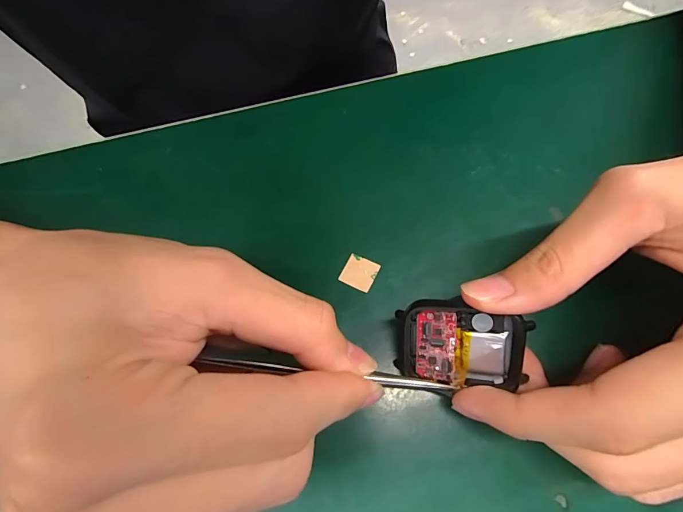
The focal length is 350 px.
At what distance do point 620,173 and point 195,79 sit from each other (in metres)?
0.321

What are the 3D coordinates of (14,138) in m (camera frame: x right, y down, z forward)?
(-1.070, -0.384, 1.142)

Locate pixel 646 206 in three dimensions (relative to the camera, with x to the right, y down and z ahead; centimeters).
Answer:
(9.7, -1.6, 11.1)

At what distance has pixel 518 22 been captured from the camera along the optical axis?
4.258ft

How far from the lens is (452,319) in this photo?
0.436ft

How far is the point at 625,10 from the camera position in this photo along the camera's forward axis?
1.300m

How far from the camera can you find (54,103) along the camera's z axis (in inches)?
46.41

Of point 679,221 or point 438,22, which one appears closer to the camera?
point 679,221

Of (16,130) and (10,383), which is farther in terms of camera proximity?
(16,130)

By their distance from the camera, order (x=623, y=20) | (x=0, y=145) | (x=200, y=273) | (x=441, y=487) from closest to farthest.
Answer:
(x=200, y=273) < (x=441, y=487) < (x=0, y=145) < (x=623, y=20)

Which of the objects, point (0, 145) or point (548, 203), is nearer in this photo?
point (548, 203)

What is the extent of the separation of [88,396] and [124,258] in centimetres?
4.5

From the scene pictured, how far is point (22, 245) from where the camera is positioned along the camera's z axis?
113mm

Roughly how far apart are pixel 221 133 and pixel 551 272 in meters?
0.179

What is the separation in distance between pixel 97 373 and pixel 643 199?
158mm

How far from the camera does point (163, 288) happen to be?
103 mm

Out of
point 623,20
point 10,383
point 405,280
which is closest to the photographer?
point 10,383

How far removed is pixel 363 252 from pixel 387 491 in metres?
0.099

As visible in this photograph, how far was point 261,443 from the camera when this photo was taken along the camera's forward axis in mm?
85

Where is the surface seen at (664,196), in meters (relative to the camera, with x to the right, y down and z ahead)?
(0.102, -0.019, 0.111)

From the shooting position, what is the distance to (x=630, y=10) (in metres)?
1.295

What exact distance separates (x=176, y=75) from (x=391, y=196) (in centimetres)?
23.9

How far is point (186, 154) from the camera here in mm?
197
